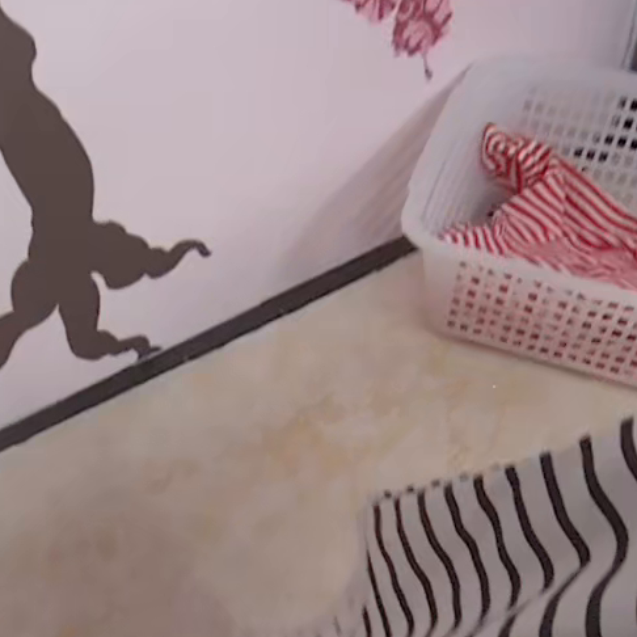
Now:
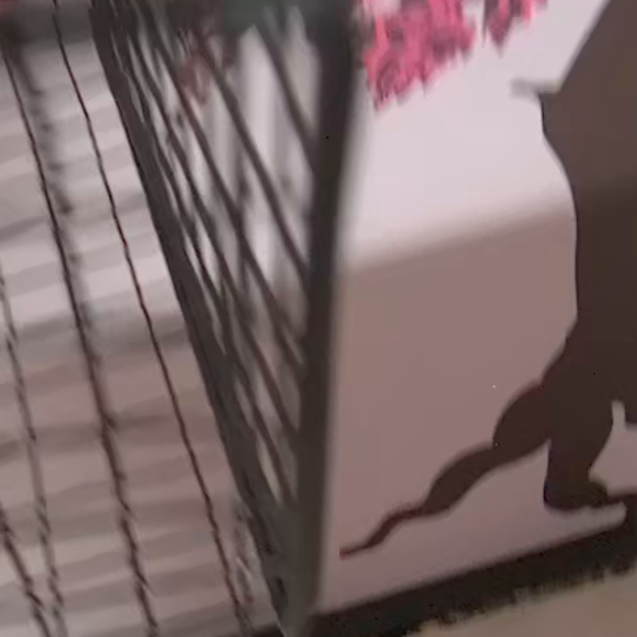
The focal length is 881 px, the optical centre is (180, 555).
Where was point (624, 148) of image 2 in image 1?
[2, 92]
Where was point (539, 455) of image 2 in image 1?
[54, 317]
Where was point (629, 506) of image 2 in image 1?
[138, 349]
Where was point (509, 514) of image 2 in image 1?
[51, 365]
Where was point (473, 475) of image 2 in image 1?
[11, 337]
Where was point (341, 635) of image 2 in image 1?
out of view
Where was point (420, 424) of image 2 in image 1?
out of view
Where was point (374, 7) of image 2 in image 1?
out of view
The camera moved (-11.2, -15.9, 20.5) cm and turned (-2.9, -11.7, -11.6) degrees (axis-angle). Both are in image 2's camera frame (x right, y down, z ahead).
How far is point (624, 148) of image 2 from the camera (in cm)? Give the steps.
Same point in image 1: (2, 92)
Lens distortion: small, but non-square pixels can throw off triangulation
Depth ~ 33.8 cm
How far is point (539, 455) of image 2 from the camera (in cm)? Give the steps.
Same point in image 1: (54, 317)
Lens distortion: small, but non-square pixels can throw off triangulation
Depth ~ 47.1 cm
